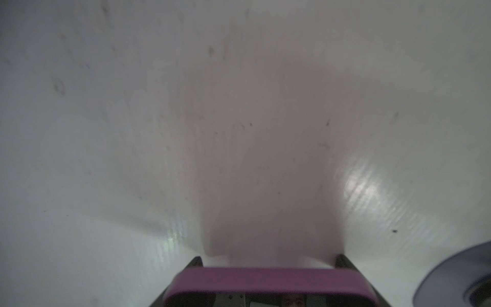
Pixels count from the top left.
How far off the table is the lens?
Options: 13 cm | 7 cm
7 cm
